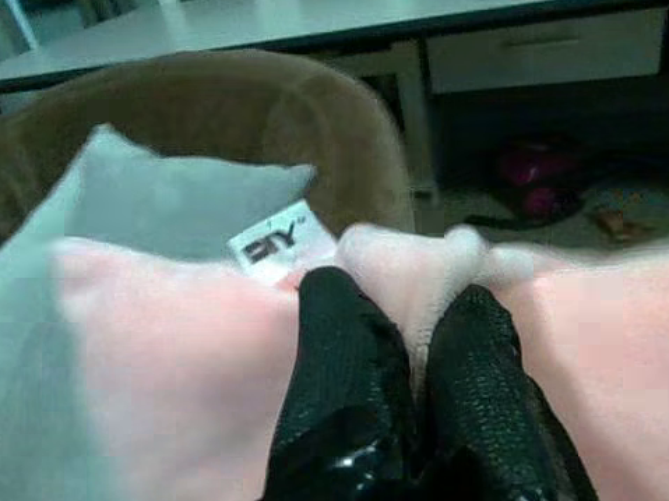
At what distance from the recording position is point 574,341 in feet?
0.317

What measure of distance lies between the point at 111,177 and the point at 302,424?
0.619 meters

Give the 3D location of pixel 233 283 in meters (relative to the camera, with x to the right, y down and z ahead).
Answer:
(-0.021, 0.007, 0.117)

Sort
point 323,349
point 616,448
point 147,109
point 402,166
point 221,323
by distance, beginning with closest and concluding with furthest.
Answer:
point 323,349 < point 616,448 < point 221,323 < point 402,166 < point 147,109

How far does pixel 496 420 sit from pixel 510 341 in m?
0.014

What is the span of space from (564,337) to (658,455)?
2.3 centimetres

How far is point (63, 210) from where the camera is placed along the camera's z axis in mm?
740

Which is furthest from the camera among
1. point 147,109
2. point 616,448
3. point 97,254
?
point 147,109

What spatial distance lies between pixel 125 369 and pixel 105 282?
0.070 ft

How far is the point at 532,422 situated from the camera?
60 mm

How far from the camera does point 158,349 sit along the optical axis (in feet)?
0.395

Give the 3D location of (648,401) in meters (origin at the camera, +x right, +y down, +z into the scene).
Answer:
(0.052, 0.025, 0.091)

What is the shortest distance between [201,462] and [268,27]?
94.5 cm

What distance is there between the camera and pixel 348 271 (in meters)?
0.093

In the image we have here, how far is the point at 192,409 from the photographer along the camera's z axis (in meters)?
0.113

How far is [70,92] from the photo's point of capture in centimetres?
90.4

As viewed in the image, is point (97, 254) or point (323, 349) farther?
point (97, 254)

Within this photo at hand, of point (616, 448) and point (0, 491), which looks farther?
point (0, 491)

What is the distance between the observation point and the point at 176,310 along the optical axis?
0.396 feet

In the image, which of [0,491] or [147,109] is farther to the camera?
[147,109]

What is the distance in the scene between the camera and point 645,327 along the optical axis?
0.093 meters

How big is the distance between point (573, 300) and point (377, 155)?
0.516 meters

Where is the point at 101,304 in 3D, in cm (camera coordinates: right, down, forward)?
(-5.3, 1.2, 13.0)
